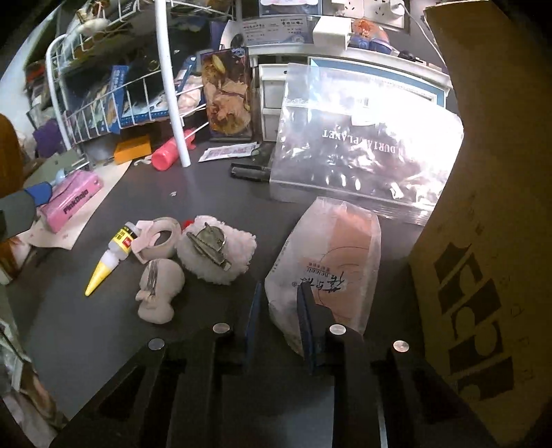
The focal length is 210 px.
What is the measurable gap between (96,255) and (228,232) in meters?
0.15

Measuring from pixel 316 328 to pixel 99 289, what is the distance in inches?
7.02

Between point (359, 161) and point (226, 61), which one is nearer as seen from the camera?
point (359, 161)

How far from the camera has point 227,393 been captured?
9.1cm

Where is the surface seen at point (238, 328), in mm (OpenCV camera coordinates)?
(-15, 37, 78)

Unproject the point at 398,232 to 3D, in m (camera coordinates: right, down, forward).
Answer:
(0.112, -0.003, 0.170)

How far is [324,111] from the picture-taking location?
7.42 inches

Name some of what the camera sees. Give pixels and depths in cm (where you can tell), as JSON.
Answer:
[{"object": "glue", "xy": [107, 258], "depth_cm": 13.7}, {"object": "pink packet", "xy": [74, 200]}, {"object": "open cardboard box", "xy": [490, 207]}]

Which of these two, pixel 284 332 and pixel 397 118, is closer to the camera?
pixel 284 332

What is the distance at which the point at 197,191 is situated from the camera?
21.9 centimetres

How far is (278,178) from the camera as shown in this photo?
194mm

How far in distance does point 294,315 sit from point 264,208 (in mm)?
109

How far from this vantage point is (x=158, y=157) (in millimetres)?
245

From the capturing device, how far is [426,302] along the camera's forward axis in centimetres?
10.9

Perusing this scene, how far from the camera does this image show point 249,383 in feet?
0.32

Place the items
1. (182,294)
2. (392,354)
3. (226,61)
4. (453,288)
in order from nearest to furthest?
(392,354) → (453,288) → (182,294) → (226,61)

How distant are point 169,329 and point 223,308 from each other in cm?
4.0

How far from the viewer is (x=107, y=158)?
318mm
